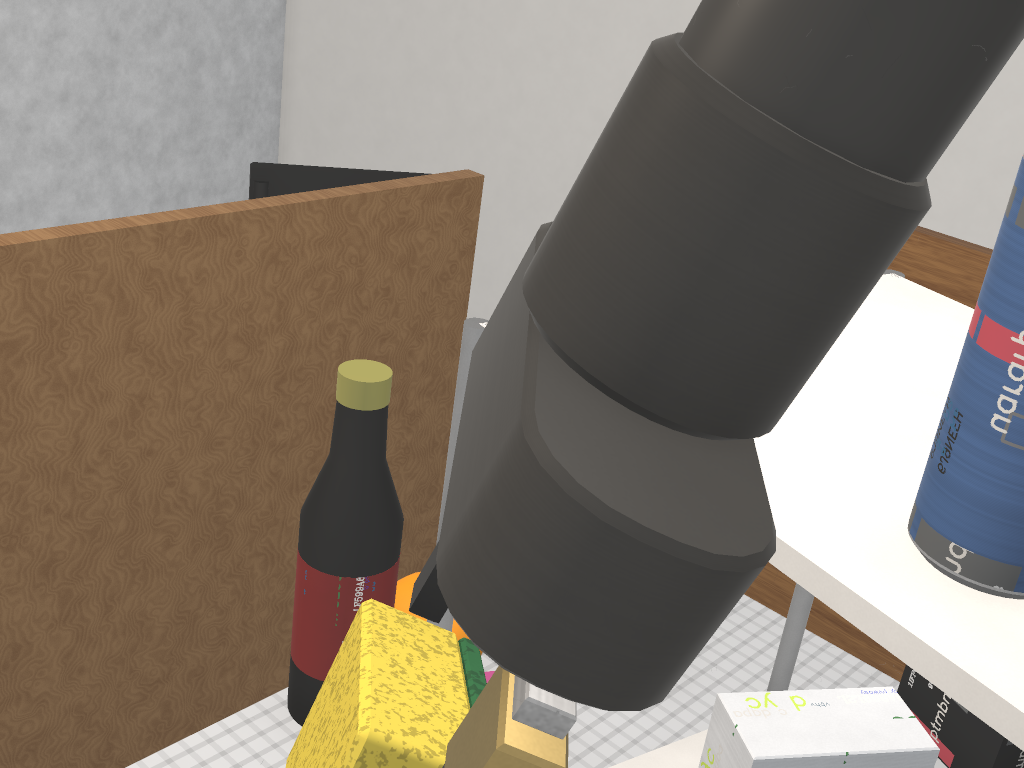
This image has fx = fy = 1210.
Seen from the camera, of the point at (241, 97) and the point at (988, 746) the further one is the point at (241, 97).
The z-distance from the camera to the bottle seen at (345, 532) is 67 cm.
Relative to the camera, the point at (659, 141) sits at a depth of 21 cm.
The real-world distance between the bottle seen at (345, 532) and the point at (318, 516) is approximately 2 cm.
